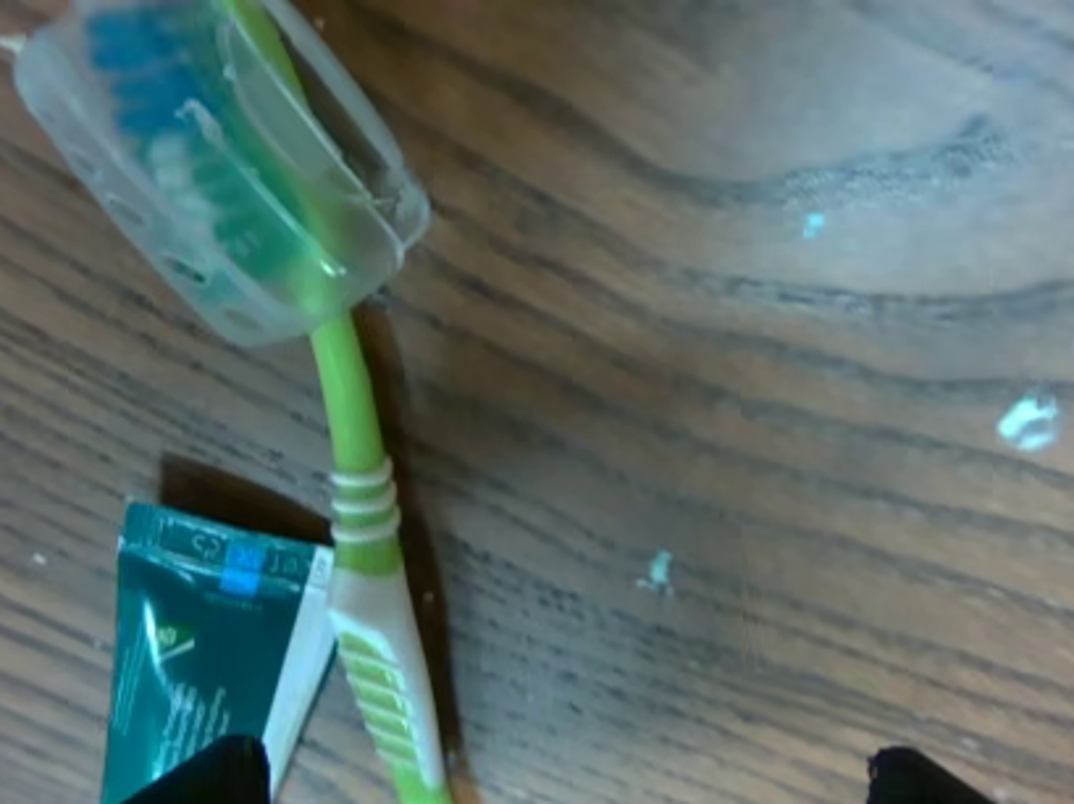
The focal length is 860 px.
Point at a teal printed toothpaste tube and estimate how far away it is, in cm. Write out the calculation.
Pixel: (224, 634)
Edges: (116, 655), (323, 670)
Size in the image = sqrt((323 - 116)**2 + (670 - 655)**2) = 208 px
Real size ~ 3.0 cm
Distance from the camera = focal length * real size / size in the image = 860 * 3.0 / 208 = 12.4 cm
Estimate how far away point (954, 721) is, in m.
0.140
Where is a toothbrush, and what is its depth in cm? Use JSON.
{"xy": [148, 40], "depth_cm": 8.4}
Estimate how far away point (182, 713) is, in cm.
12.7
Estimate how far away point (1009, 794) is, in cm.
14.6
